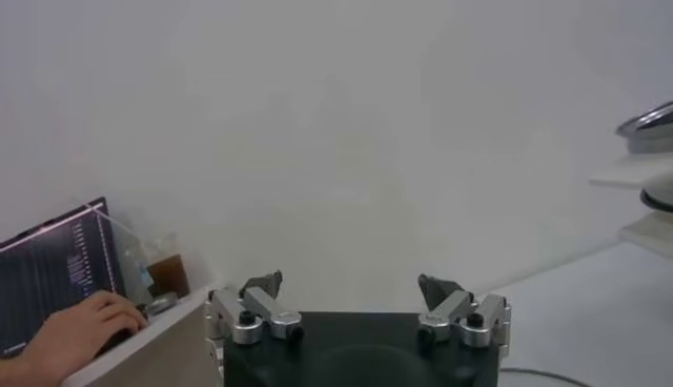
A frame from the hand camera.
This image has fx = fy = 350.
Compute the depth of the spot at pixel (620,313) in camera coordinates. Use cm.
42.7
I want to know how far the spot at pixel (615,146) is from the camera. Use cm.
58.2
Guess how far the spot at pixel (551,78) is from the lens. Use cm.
58.6
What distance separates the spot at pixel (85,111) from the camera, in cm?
73.6
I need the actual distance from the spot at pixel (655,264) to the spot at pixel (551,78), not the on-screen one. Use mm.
326
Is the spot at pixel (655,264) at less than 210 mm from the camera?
No
